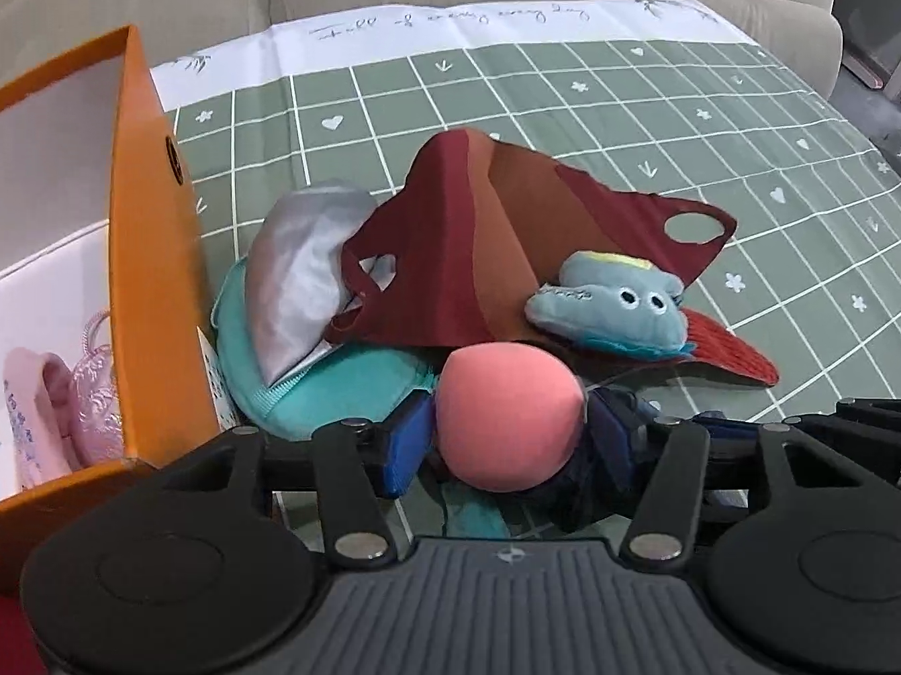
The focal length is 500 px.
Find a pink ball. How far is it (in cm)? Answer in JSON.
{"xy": [510, 403], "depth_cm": 13.3}
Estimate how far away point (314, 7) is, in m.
0.417
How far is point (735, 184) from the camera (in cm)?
31.8
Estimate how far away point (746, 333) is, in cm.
24.7
